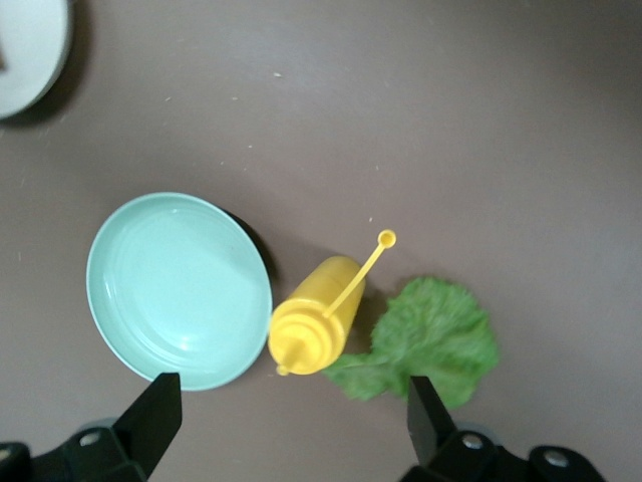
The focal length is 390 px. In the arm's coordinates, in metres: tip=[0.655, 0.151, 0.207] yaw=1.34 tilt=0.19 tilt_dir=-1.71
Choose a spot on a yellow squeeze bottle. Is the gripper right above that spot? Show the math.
Yellow squeeze bottle: at (311, 323)
Where the gripper would land: (322, 336)
Gap right in the picture ≈ -0.007 m
Gap up in the picture ≈ 0.007 m
Picture right, in the arm's axes = (cos(yaw), sin(yaw)) = (cos(1.34), sin(1.34)) = (0.229, 0.973)
Picture up, in the arm's axes = (-sin(yaw), cos(yaw)) = (-0.973, 0.229)
Move = gap right × picture right + gap up × picture up = -0.007 × (0.229, 0.973) + 0.007 × (-0.973, 0.229) = (-0.008, -0.005) m
Target = tip + move = (0.655, 0.151) + (-0.008, -0.005) = (0.647, 0.146) m
Length of the move = √((-0.008)² + (-0.005)²) = 0.009 m
Lined up (within 0.02 m)? 0.009 < 0.02, so yes
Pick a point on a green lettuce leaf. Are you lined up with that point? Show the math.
Green lettuce leaf: at (433, 333)
Where the gripper would land: (322, 336)
Gap right in the picture ≈ 0.075 m
Gap up in the picture ≈ -0.046 m
Picture right, in the arm's axes = (cos(yaw), sin(yaw)) = (cos(1.34), sin(1.34)) = (0.229, 0.973)
Picture up, in the arm's axes = (-sin(yaw), cos(yaw)) = (-0.973, 0.229)
Move = gap right × picture right + gap up × picture up = 0.075 × (0.229, 0.973) + (-0.046) × (-0.973, 0.229) = (0.062, 0.062) m
Target = tip + move = (0.655, 0.151) + (0.062, 0.062) = (0.717, 0.213) m
Length of the move = √(0.062² + 0.062²) = 0.088 m
Lined up (within 0.02 m)? 0.088 ≥ 0.02, so no
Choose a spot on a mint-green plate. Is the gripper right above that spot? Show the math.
Mint-green plate: at (179, 295)
Where the gripper would land: (322, 336)
Gap right in the picture ≈ -0.175 m
Gap up in the picture ≈ -0.023 m (measured parallel to the ground, though from here the point appears above the landing spot)
Picture right, in the arm's axes = (cos(yaw), sin(yaw)) = (cos(1.34), sin(1.34)) = (0.229, 0.973)
Picture up, in the arm's axes = (-sin(yaw), cos(yaw)) = (-0.973, 0.229)
Move = gap right × picture right + gap up × picture up = -0.175 × (0.229, 0.973) + (-0.023) × (-0.973, 0.229) = (-0.018, -0.176) m
Target = tip + move = (0.655, 0.151) + (-0.018, -0.176) = (0.637, -0.025) m
Length of the move = √((-0.018)² + (-0.176)²) = 0.177 m
Lined up (within 0.02 m)? 0.177 ≥ 0.02, so no
